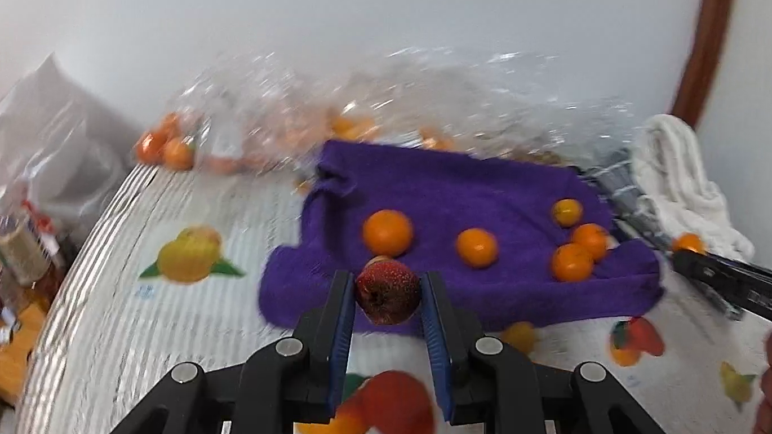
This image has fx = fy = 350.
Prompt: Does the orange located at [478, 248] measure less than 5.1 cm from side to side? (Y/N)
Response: Y

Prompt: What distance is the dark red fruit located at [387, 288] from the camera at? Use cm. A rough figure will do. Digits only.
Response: 11

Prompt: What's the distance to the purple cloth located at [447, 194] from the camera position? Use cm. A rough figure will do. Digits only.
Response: 38

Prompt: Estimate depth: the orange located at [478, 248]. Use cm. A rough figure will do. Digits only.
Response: 28

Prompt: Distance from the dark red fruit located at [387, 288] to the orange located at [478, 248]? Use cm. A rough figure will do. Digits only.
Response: 18

